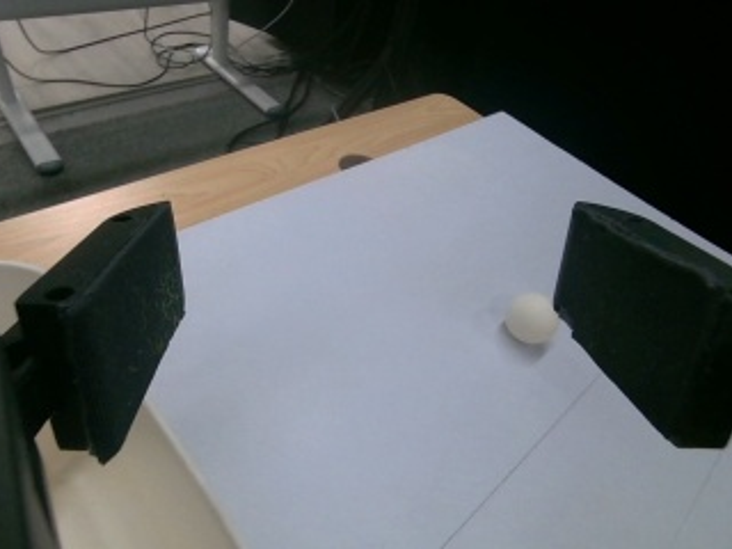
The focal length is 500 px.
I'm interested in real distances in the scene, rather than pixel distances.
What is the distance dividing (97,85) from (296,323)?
1835 millimetres

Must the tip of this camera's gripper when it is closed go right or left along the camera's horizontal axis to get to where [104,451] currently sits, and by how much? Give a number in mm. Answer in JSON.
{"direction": "left", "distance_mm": 39}

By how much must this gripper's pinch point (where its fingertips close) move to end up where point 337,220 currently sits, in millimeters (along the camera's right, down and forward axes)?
(-26, -45, 352)

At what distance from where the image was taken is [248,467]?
0.28 m

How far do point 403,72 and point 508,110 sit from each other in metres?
0.40

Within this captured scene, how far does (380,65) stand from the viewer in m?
1.65

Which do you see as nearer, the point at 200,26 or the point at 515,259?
the point at 515,259

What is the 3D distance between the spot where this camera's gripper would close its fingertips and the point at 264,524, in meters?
0.22

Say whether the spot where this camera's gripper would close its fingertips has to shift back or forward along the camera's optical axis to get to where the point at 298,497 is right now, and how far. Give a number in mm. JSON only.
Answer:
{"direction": "forward", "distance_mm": 173}

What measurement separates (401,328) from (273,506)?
164 mm

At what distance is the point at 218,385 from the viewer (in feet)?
1.04

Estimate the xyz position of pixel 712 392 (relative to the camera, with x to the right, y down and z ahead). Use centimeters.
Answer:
(5.1, 1.7, 7.6)

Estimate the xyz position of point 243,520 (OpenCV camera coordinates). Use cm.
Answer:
(-6.7, 13.4, 26.6)

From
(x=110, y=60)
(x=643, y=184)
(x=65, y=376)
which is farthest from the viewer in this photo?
(x=110, y=60)

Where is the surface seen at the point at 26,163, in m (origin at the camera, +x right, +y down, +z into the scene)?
(-1.007, -0.329, 1.404)

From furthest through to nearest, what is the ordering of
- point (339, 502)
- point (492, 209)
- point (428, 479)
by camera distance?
point (492, 209)
point (428, 479)
point (339, 502)

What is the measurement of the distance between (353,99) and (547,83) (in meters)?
0.65

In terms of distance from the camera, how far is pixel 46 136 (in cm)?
150.8

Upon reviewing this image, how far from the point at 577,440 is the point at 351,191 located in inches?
11.57

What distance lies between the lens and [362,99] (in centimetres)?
172.5

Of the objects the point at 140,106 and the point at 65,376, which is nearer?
the point at 65,376

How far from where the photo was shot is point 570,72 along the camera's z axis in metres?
1.30

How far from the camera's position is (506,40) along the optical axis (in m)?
1.43

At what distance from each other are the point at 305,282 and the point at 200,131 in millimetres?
1504

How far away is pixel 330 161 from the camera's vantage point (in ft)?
1.85

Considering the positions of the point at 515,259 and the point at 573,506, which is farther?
the point at 515,259

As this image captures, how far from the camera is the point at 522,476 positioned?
325 millimetres
